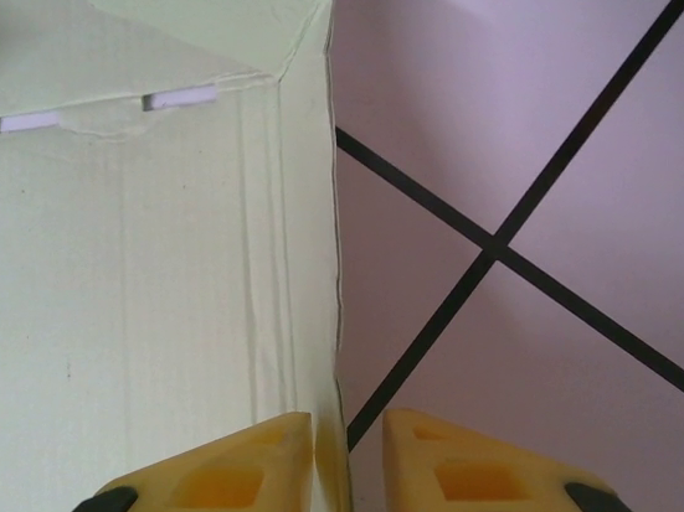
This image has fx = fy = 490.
the box @ [127, 264] depth from viewpoint = 12.6 centimetres
measured depth of the point at [370, 398] = 11.4 centimetres
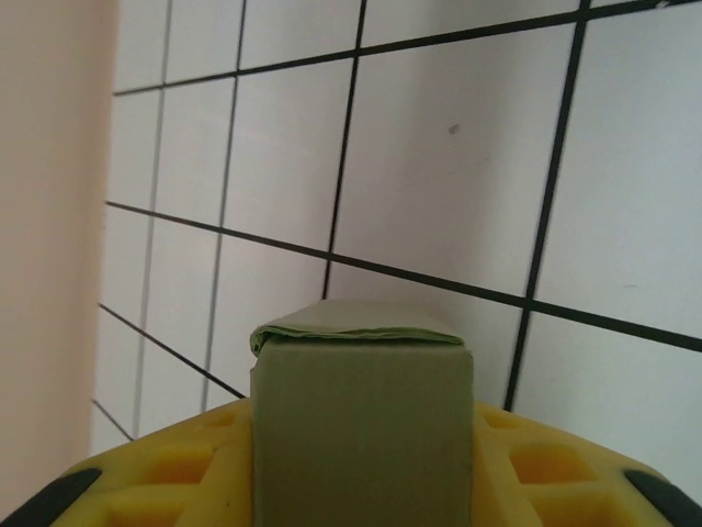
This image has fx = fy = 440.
the paper box @ [362, 380] depth from viewpoint = 7.1 centimetres
measured depth of the point at [430, 414] = 6.8 centimetres
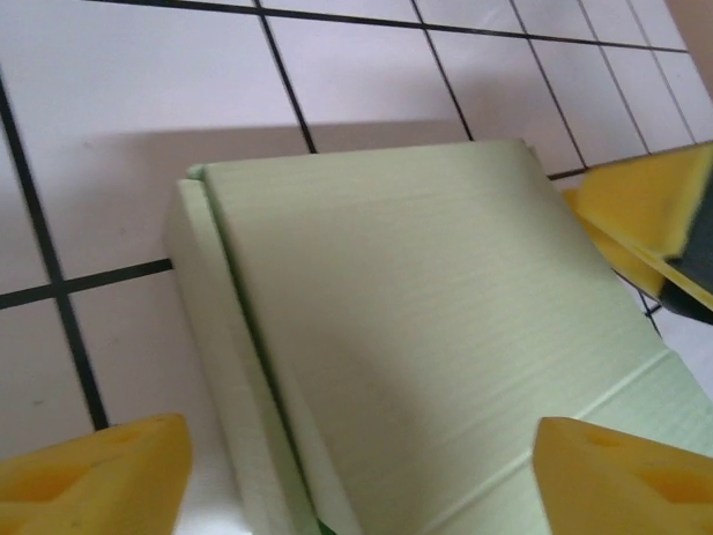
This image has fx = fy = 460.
the point at [237, 99] depth from viewpoint = 17.8 centimetres
measured depth of the box @ [426, 327] = 12.8 centimetres
